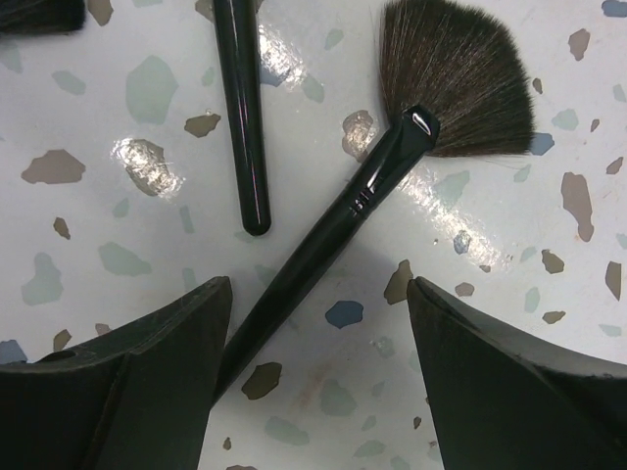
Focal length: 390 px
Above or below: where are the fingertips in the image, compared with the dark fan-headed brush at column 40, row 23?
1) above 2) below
2
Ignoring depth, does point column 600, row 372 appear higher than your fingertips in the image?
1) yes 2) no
2
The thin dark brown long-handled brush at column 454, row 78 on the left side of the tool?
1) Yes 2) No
2
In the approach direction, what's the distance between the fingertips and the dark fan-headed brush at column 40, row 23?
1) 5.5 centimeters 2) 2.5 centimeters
1
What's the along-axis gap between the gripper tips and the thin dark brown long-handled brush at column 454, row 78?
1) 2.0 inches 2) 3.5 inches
1
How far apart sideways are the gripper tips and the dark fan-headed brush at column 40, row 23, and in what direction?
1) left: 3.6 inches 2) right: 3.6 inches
1
